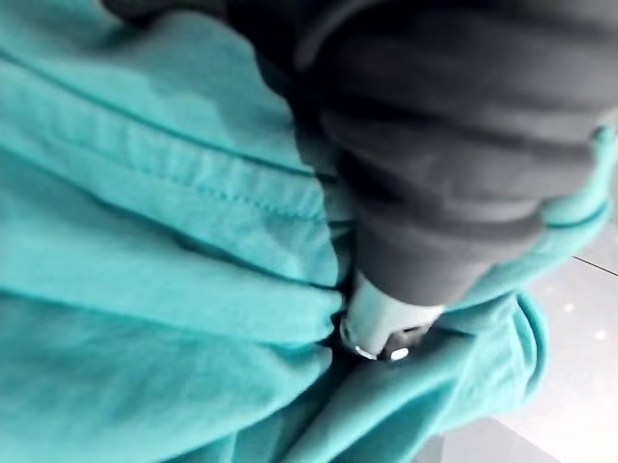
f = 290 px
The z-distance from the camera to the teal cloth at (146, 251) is 0.084 m.
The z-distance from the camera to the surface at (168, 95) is 0.075 m.
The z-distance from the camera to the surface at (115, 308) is 0.086 m.
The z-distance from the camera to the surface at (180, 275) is 0.084 m.
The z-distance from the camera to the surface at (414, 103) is 0.056 m.
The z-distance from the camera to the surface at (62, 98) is 0.074 m.
